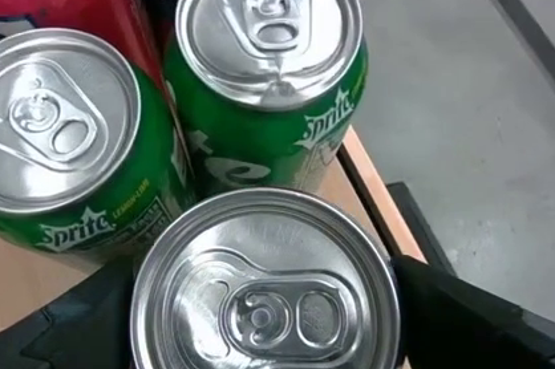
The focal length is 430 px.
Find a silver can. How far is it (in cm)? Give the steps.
Location: (267, 319)
Edge pixels: (131, 319), (398, 316)
Span in the image = √((398 - 131)² + (319 - 316)²) = 267 px
Actual span ≈ 5.4 cm
Depth = focal length × actual span / span in the image = 430 × 5.4 / 267 = 8.7 cm
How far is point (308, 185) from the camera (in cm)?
16.5
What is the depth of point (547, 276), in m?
1.177
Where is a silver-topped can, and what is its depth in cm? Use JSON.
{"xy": [60, 147], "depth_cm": 11.1}
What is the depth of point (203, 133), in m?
0.131
